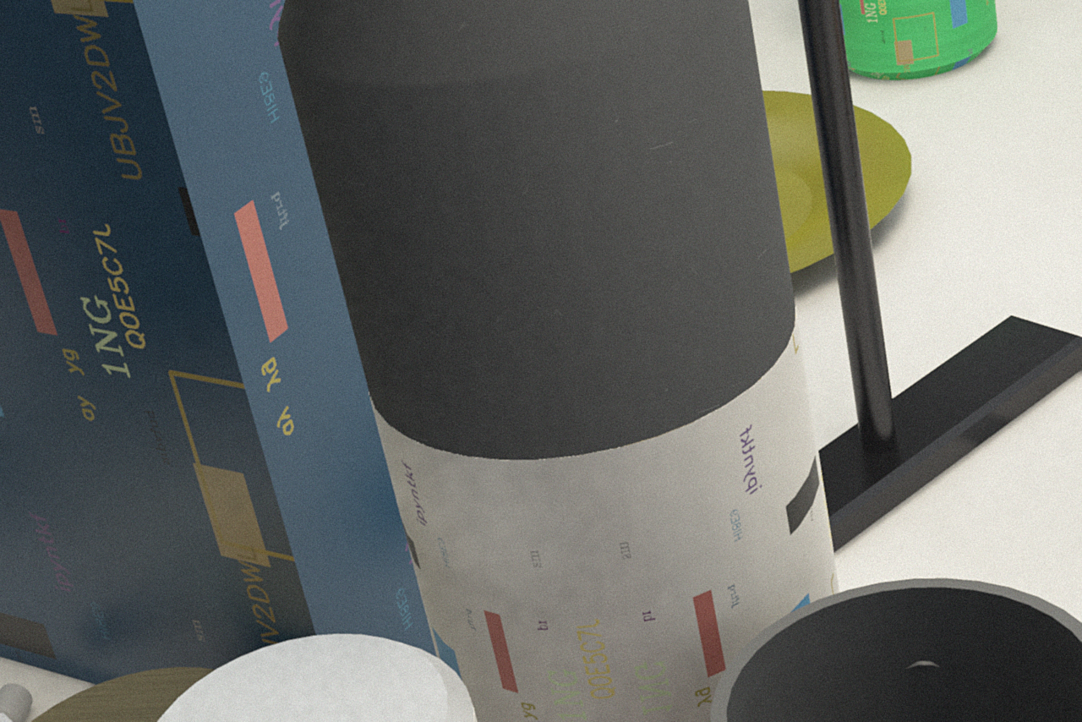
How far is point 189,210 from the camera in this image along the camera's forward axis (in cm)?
55.0

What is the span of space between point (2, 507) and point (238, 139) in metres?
0.158

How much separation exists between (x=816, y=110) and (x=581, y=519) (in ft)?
0.726

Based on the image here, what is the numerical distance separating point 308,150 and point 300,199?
0.442 feet

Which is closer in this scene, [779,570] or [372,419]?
[779,570]

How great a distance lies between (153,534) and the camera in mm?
626

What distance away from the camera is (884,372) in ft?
2.220

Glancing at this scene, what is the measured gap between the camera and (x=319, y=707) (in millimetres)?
446

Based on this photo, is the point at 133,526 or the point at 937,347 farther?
the point at 937,347

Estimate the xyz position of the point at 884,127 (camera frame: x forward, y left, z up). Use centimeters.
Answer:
(87.0, -12.6, 8.6)

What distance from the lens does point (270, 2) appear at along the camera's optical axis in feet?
1.842

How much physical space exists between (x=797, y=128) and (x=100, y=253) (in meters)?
0.381

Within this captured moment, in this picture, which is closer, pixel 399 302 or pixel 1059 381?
pixel 399 302

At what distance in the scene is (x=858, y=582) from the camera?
2.152 ft

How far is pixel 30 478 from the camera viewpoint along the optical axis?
644 mm

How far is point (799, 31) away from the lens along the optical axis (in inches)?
39.44

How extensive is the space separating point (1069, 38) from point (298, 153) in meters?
0.462

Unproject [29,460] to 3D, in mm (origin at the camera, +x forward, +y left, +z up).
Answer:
(640, 138, -27)

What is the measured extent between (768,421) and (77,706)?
9.35 inches

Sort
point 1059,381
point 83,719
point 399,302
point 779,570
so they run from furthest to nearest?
point 1059,381 > point 83,719 > point 779,570 > point 399,302

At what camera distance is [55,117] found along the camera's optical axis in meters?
0.559

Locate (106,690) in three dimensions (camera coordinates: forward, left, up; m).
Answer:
(0.617, 0.113, -0.086)

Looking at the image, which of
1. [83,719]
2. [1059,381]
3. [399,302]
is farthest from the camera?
[1059,381]
